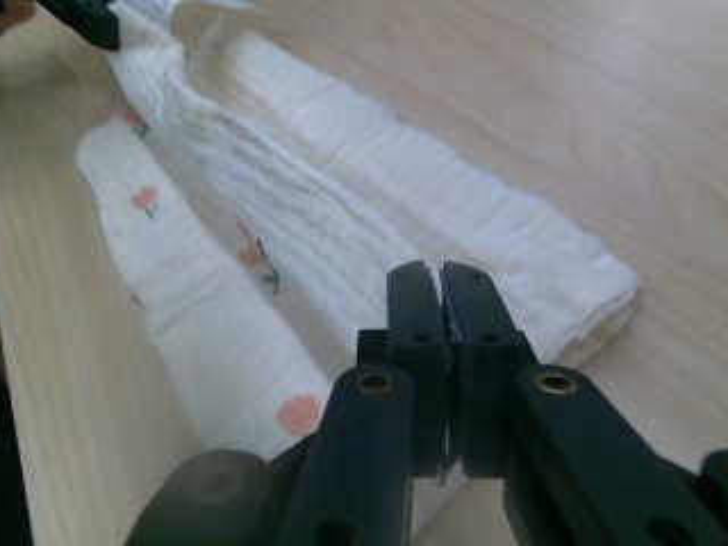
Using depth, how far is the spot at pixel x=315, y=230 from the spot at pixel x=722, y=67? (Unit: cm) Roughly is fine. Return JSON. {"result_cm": 19}
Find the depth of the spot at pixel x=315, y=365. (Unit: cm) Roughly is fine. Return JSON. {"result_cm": 17}
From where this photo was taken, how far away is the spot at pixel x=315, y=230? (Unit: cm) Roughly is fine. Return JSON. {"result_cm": 18}
